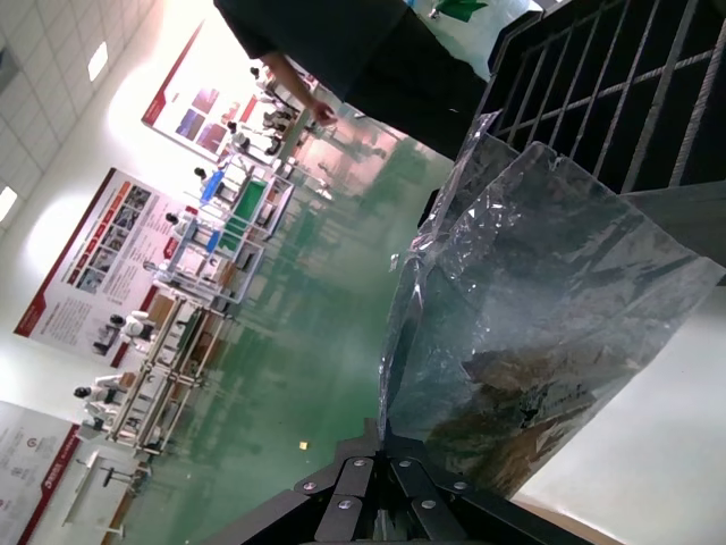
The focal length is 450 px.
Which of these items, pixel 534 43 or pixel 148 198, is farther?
pixel 148 198

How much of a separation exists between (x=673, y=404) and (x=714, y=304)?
3.84 inches

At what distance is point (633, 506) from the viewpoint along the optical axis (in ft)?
1.25

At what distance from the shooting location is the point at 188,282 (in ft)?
20.48

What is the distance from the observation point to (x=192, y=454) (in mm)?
4952

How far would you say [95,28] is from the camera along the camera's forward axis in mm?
5769

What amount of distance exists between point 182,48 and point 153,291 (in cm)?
379.2

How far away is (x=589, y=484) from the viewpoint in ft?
1.38

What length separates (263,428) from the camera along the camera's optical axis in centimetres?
353.9

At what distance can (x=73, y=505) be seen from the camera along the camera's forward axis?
236.78 inches

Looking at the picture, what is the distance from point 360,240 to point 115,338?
4752mm

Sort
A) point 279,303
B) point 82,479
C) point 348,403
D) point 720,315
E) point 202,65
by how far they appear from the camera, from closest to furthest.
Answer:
point 720,315 → point 348,403 → point 279,303 → point 82,479 → point 202,65

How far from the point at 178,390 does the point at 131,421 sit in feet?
2.45

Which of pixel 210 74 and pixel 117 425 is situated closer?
pixel 117 425

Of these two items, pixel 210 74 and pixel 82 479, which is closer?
pixel 82 479

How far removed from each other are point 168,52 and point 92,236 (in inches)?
119.73

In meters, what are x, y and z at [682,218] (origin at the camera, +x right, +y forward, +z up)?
(0.234, 0.320, 0.038)

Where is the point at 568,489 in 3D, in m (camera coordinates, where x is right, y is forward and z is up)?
(0.206, 0.435, -0.216)

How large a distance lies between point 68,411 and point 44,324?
1.28 meters

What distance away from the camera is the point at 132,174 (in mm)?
6613

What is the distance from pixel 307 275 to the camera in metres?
4.45

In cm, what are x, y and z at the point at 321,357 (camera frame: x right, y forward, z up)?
(-27.7, 321.9, -62.5)

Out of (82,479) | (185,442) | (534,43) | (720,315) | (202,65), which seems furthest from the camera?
(202,65)
